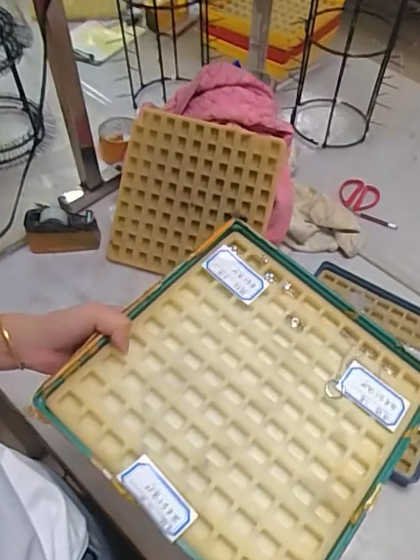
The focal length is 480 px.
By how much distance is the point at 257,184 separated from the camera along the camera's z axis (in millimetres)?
772

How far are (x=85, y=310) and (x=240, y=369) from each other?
152 millimetres

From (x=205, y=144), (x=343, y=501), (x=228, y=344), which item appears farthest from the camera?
(x=205, y=144)

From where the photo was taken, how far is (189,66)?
5.022 feet

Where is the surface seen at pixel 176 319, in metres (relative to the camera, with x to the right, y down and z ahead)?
(-0.033, 0.039, 0.472)

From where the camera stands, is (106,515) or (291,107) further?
(291,107)

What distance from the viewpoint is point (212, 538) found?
0.379 m

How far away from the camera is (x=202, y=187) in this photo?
802 millimetres

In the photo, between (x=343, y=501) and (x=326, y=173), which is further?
(x=326, y=173)

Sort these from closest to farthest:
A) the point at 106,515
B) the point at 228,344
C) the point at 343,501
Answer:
1. the point at 343,501
2. the point at 228,344
3. the point at 106,515

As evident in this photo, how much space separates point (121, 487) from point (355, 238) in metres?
0.634

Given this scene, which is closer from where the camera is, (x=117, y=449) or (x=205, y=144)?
(x=117, y=449)

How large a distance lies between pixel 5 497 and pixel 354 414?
0.962 feet

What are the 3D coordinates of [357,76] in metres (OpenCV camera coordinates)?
(0.400, -0.550, 1.296)

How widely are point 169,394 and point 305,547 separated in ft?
0.558

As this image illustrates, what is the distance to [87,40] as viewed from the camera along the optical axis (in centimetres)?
138.9

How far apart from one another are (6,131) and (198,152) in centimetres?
59.6

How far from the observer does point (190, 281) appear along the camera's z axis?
492 millimetres

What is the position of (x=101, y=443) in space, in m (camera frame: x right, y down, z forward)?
(-0.090, 0.138, 0.407)

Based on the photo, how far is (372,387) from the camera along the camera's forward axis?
0.447 m

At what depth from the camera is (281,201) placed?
0.775m

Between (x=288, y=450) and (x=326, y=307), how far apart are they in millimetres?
151

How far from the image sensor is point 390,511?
59.3 cm
